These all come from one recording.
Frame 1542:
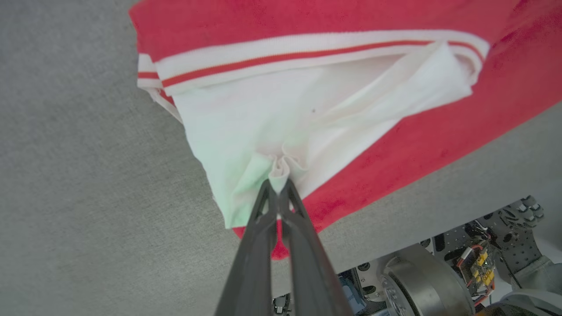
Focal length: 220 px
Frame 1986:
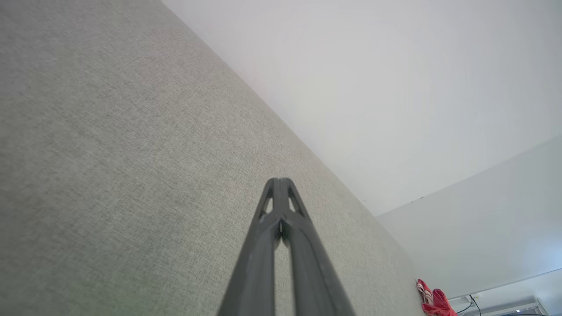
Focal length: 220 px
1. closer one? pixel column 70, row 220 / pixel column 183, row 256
pixel column 70, row 220
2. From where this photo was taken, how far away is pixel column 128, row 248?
about 5.3 inches
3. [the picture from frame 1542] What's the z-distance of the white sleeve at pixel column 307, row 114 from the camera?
about 5.2 inches
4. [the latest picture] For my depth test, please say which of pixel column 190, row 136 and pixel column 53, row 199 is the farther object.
pixel column 190, row 136
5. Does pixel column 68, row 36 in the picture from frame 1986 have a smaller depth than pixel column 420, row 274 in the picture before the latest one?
yes
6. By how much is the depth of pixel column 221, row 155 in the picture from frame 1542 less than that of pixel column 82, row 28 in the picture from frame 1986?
2.5 inches
